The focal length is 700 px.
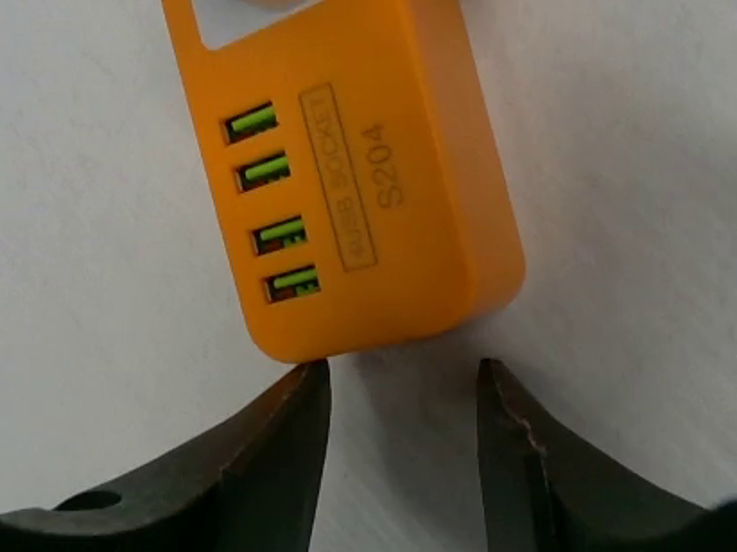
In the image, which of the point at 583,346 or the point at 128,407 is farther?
the point at 128,407

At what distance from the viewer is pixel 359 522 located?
16.9 centimetres

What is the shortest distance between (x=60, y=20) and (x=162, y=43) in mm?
36

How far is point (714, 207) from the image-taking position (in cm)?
12.5

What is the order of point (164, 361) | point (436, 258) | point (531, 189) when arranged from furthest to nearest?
point (164, 361) → point (531, 189) → point (436, 258)

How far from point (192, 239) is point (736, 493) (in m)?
0.138

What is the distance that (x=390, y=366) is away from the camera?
0.526 feet

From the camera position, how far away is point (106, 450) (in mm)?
207

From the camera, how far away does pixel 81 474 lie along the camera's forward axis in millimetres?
213

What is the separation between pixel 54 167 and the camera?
0.204 m

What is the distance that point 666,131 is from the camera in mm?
128

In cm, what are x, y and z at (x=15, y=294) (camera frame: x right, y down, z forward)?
(-10.5, 0.6, 21.8)

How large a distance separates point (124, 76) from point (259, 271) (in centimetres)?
8.4

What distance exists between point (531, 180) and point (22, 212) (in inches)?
5.94

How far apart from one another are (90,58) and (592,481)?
17.1 cm

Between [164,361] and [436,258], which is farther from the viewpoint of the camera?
[164,361]

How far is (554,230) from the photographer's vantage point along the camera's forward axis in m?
0.139

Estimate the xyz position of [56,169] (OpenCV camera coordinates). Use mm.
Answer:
(-86, -30, 204)

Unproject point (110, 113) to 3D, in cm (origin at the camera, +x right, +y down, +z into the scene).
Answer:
(-6.7, -4.3, 19.2)

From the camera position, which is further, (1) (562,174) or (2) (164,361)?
(2) (164,361)

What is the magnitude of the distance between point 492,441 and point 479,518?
49 millimetres

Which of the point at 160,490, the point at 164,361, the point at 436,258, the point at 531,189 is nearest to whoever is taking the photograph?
the point at 160,490

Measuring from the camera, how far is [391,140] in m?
0.120
